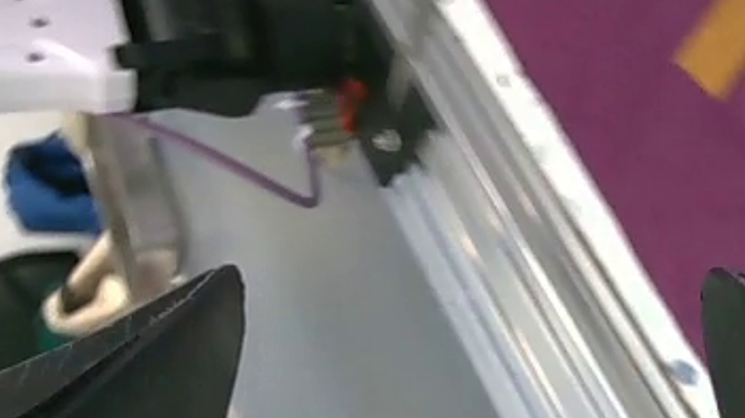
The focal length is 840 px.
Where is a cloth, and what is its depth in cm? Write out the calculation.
Position in the image: (49, 198)
Endpoints: (31, 143), (61, 232)
Size in the image = sqrt((61 - 31)^2 + (232 - 143)^2) = 94 px
True size ≈ 23.3 cm
Depth = focal length * true size / size in the image = 840 * 23.3 / 94 = 208.2 cm
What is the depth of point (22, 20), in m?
0.40
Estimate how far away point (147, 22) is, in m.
0.43
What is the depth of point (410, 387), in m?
0.55
